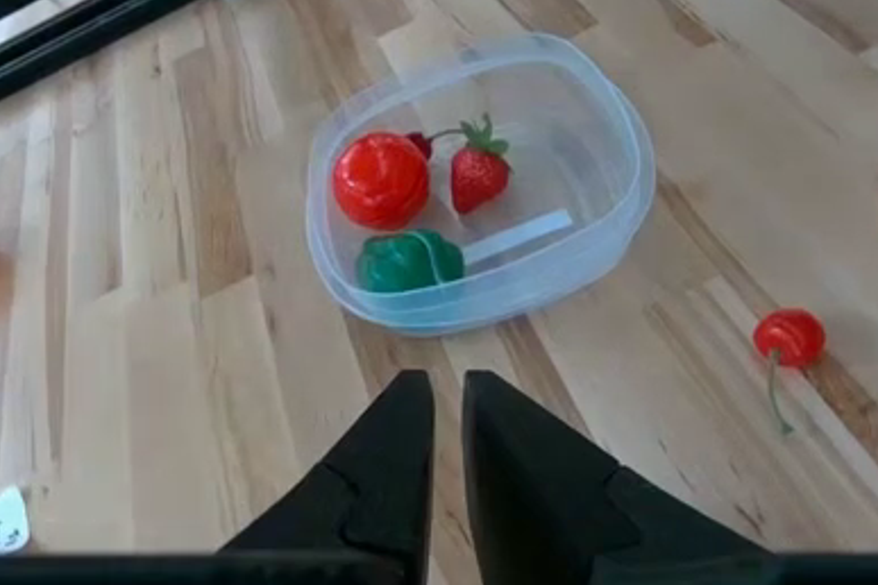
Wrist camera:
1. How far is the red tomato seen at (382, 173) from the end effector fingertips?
roughly 0.297 meters
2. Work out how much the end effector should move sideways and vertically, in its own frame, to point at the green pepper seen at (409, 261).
left by 0.002 meters / down by 0.058 meters
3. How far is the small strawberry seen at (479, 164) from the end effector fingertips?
roughly 0.299 meters
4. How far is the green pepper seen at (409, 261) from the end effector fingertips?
roughly 0.249 meters
